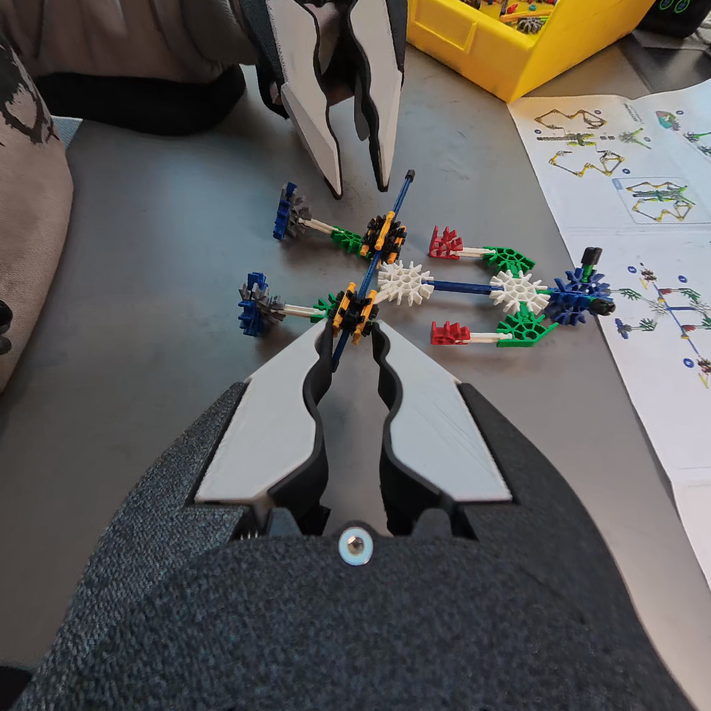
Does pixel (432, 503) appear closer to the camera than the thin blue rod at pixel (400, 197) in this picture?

Yes.

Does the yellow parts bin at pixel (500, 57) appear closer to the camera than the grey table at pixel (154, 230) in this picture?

No.

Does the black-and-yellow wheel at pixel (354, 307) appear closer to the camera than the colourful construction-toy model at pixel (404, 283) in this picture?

Yes.

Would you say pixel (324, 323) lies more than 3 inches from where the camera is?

Yes.

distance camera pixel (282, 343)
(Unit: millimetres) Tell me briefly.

The distance between the lens and pixel (282, 343) is 192 millimetres.

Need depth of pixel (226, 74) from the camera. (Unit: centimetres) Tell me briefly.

Measured from the camera, pixel (226, 74) is 27.5 centimetres away.

